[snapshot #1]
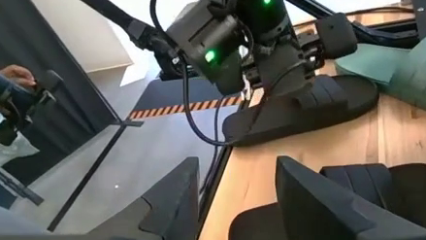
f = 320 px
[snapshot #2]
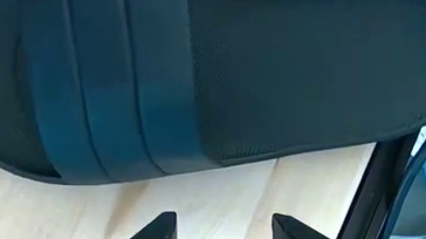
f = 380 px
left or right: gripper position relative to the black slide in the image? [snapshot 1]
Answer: left
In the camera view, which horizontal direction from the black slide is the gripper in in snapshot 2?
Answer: right
